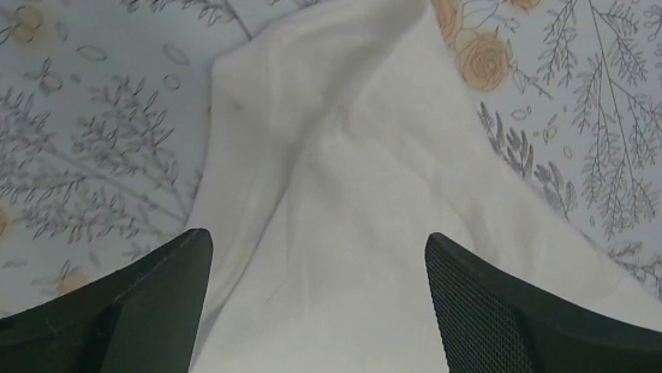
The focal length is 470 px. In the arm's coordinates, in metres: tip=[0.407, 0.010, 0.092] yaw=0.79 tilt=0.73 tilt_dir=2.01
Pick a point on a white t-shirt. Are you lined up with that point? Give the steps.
White t-shirt: pixel (350, 152)
Where the gripper would land, going straight down: (270, 196)
Offset right in the image ~ 0.038 m
Offset up in the image ~ 0.020 m
Image right, in the arm's axes = (cos(yaw), sin(yaw)) = (cos(0.79), sin(0.79)) = (0.704, 0.710)
Image up, in the arm's axes = (-sin(yaw), cos(yaw)) = (-0.710, 0.704)
Move = offset right * image right + offset up * image up = 0.038 * (0.704, 0.710) + 0.020 * (-0.710, 0.704) = (0.013, 0.041) m
New position = tip + move = (0.407, 0.010) + (0.013, 0.041) = (0.420, 0.051) m
Length of the move = sqrt(0.013**2 + 0.041**2) = 0.043 m
Lined up (within 0.02 m)? 0.043 >= 0.02, so no
